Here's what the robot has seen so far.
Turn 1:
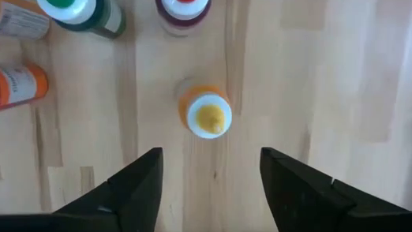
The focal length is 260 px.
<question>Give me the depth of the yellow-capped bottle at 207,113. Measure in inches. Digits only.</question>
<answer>5.8</answer>
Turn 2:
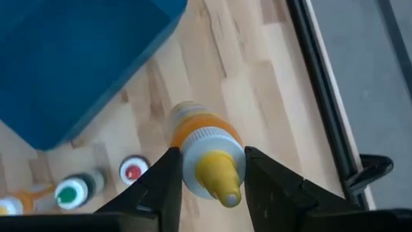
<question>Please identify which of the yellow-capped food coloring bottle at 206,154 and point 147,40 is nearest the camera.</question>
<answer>yellow-capped food coloring bottle at 206,154</answer>
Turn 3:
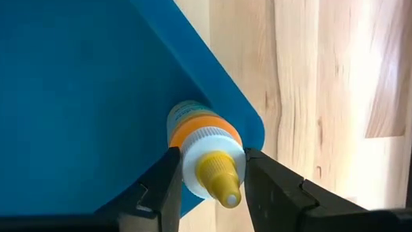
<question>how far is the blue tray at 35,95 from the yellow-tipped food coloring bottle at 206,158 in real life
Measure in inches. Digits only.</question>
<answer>5.7</answer>
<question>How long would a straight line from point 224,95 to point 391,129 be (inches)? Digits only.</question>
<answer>6.2</answer>
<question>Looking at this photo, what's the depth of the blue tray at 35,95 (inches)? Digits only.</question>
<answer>6.9</answer>
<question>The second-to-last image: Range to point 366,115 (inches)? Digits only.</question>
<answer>53.6</answer>
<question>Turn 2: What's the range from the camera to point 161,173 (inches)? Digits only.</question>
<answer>3.1</answer>
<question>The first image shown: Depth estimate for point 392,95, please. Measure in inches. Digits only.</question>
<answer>10.7</answer>
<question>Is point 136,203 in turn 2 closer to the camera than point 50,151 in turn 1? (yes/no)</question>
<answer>Yes.</answer>
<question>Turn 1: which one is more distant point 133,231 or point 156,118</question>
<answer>point 156,118</answer>
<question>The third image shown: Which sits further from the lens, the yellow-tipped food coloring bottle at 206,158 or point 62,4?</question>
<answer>point 62,4</answer>
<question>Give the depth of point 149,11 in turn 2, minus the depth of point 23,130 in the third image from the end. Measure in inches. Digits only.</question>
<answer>5.6</answer>
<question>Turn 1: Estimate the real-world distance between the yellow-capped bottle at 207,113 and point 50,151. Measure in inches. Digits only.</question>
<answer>6.9</answer>
